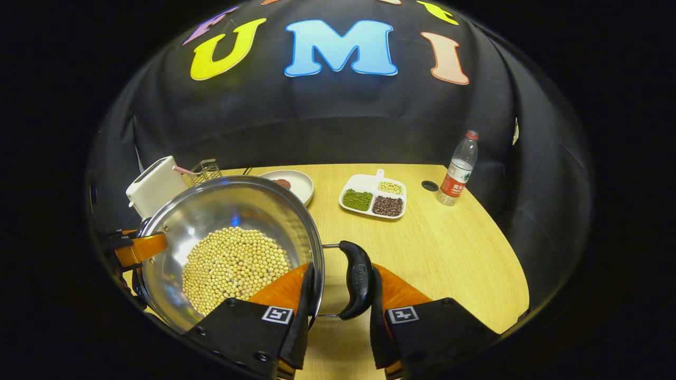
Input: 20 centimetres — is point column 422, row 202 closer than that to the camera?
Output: No
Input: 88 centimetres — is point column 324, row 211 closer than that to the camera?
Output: Yes
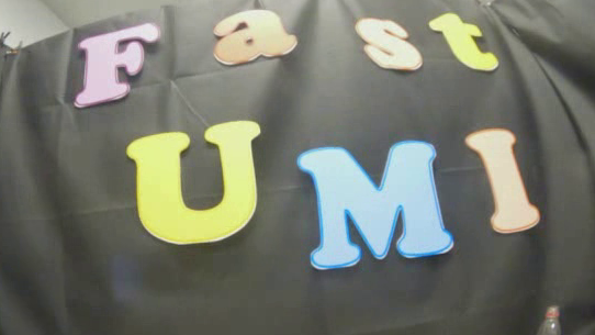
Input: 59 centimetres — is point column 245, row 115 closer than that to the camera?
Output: No
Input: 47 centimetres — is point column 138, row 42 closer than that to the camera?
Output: No
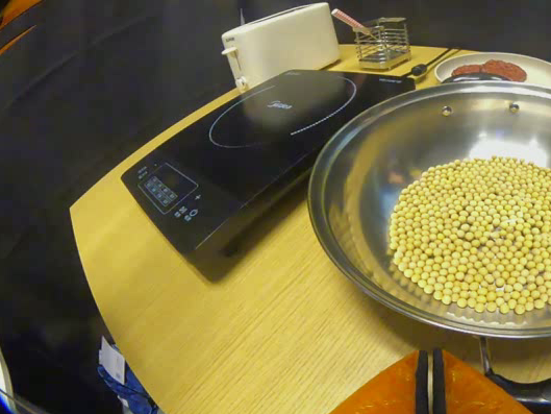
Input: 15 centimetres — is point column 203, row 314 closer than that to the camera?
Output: No
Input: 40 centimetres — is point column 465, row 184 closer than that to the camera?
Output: Yes
